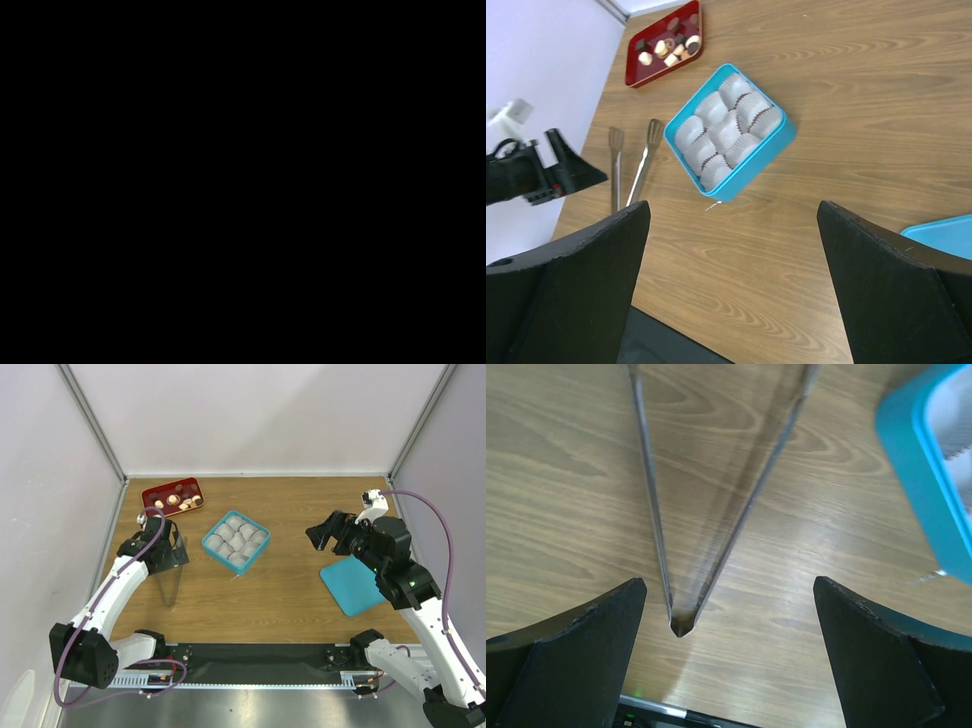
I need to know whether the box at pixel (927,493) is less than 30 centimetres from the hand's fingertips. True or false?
true
